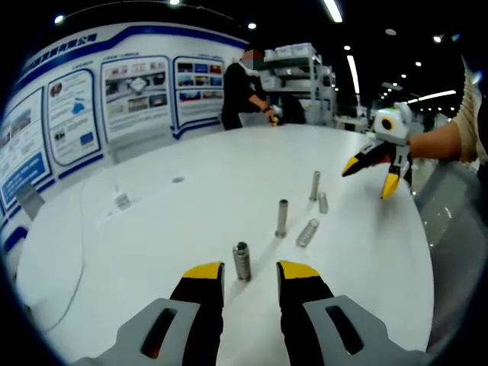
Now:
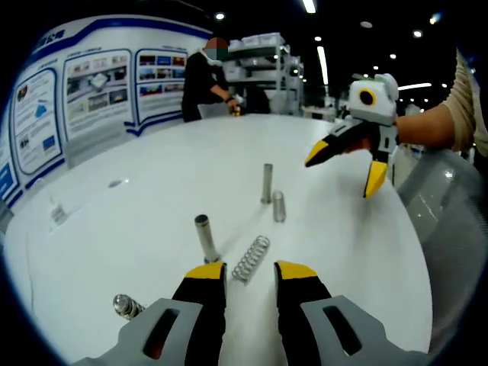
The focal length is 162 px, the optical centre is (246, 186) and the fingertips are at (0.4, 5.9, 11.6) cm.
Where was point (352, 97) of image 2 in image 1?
[379, 124]
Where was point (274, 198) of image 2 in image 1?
[319, 197]
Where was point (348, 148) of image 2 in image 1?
[373, 162]
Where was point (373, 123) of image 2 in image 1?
[391, 143]
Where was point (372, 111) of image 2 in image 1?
[391, 134]
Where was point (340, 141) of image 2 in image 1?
[367, 158]
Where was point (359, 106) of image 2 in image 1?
[382, 130]
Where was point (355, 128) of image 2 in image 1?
[379, 147]
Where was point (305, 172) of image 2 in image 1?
[341, 179]
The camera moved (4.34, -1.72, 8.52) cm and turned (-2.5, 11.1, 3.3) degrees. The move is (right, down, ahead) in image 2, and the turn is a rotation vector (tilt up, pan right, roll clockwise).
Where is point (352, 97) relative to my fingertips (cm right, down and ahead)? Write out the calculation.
Match in image 1: (379, 124)
Lens distortion: too large to triangulate
Depth ≈ 18.1 cm
Right of the camera ≈ 16.2 cm
Down from the camera ≈ -13.5 cm
From the fingertips = (right, down, depth) - fingertips = (16.2, -13.5, 18.1) - (0.4, 5.9, 11.6) = (15.8, -19.4, 6.5) cm
If I closed now, would that point be between the fingertips? no
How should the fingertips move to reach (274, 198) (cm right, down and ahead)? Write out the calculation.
Match in image 1: (319, 197)
Lens distortion: too large to triangulate
Depth ≈ 23.1 cm
Right of the camera = (x - centre x) × depth / focal length = (274 - 246) × 23.1 / 162 = 4.0 cm
Down from the camera = (y - centre y) × depth / focal length = (198 - 186) × 23.1 / 162 = 1.7 cm
From the fingertips = (right, down, depth) - fingertips = (4.0, 1.7, 23.1) - (0.4, 5.9, 11.6) = (3.6, -4.2, 11.5) cm
If I closed now, would that point be between the fingertips? no
